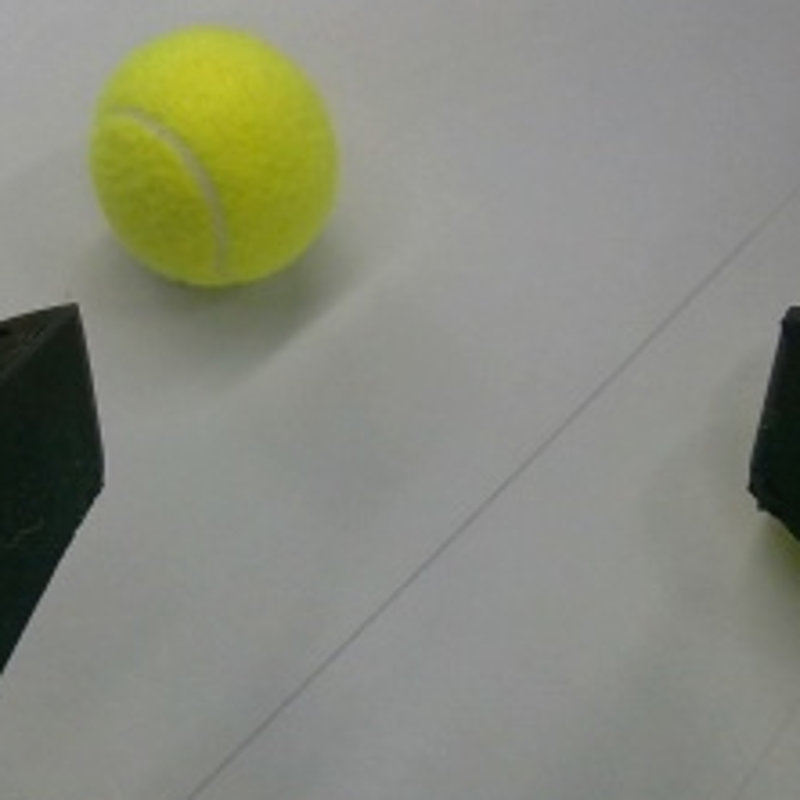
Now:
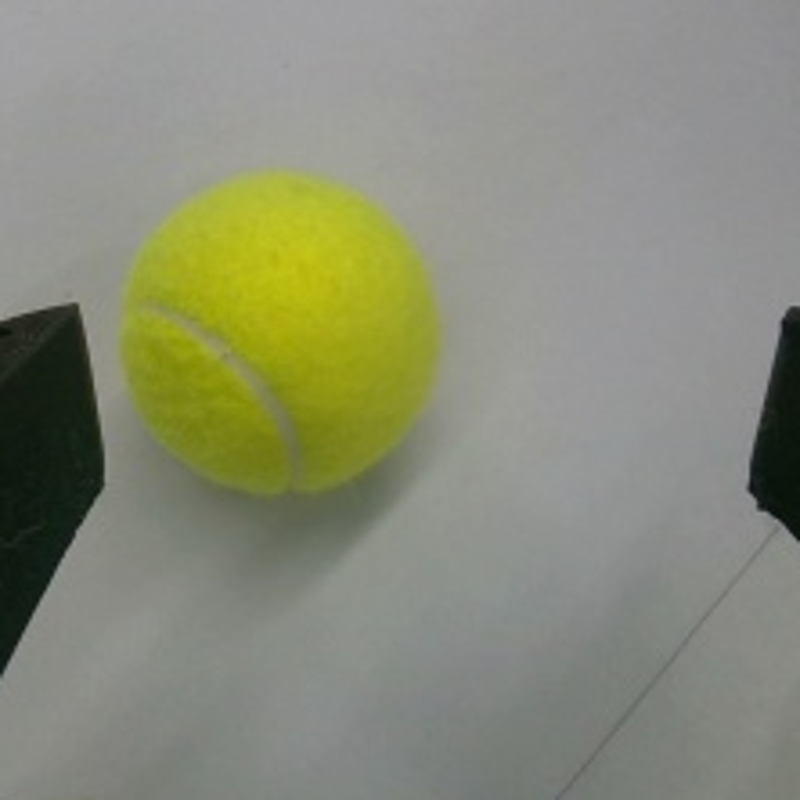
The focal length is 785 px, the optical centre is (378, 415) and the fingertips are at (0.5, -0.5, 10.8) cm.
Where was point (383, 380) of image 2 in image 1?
[300, 188]
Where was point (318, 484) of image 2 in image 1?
[248, 275]
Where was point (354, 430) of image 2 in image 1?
[278, 228]
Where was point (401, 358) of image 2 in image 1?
[314, 172]
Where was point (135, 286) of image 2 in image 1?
[101, 103]
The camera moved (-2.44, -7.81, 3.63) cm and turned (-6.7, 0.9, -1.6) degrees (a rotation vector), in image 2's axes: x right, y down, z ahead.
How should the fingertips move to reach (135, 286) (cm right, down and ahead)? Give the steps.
Same point in image 1: (101, 103)
Lens distortion: small
Without the rotation = (101, 103) rotated by (6.7, -0.9, 1.6) degrees = (82, -20)
Shift in y = -20 − 286 = -306 px
Pixels from centre = -20 − 415 = -435 px
Depth = (focal length × move down − pixels from centre × move ahead) ÷ shift = (785 × (-7.81) − (-435) × 3.63) ÷ (-306) = (-6130.85 − (-1579.05)) ÷ (-306) = -4551.8 ÷ (-306) = 14.9 cm
Right of the camera = (x − centre x) × depth ÷ focal length = (135 − 378) × 14.9 ÷ 785 = -4.6 cm
Down from the camera = (y − centre y) × depth ÷ focal length = (286 − 415) × 14.9 ÷ 785 = -2.4 cm
Offset = (right, down, depth) − fingertips = (-4.6, -2.4, 14.9) − (0.5, -0.5, 10.8) = (-5.1, -1.9, 4.1) cm
Would closing now pinch that exact spot? no
